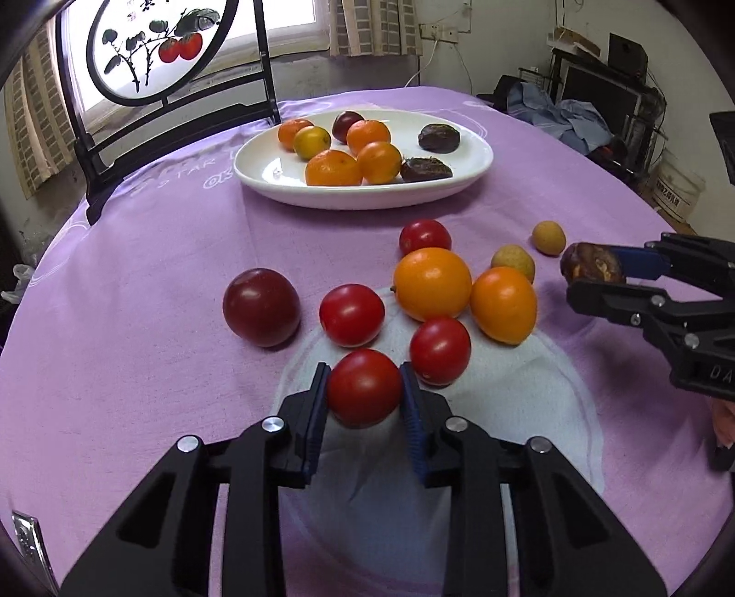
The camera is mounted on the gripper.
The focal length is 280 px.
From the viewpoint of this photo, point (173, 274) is 7.0 in away.
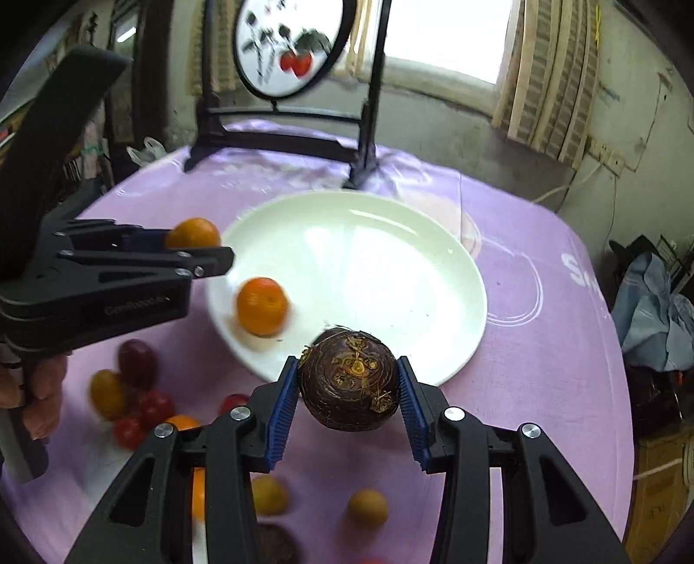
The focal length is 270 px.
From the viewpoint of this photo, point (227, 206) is 12.8 in away.
